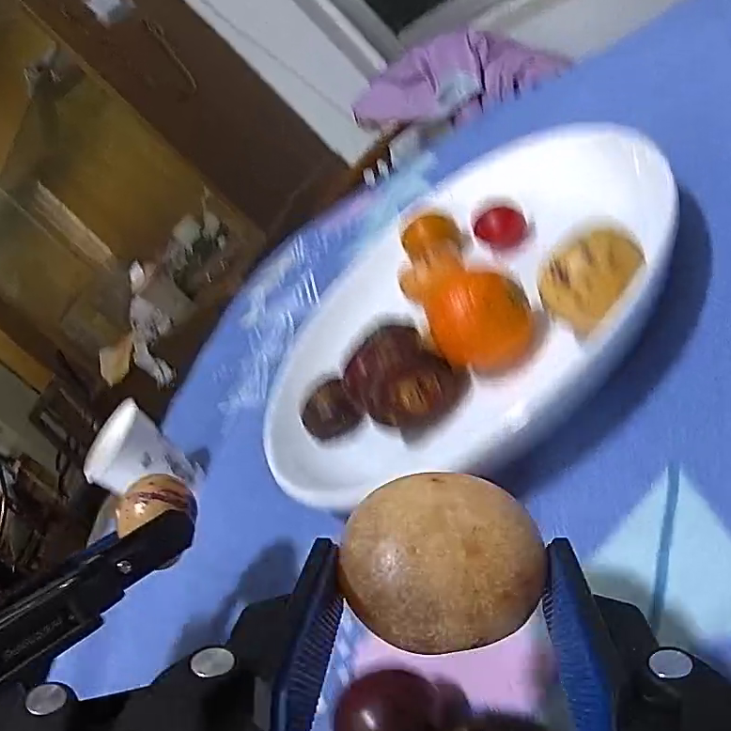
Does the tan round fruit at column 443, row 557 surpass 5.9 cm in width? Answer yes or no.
no
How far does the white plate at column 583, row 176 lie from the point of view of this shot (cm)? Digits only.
30.0
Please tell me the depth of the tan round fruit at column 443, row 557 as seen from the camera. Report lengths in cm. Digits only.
10.6
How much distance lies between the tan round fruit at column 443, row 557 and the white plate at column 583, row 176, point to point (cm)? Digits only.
26.3
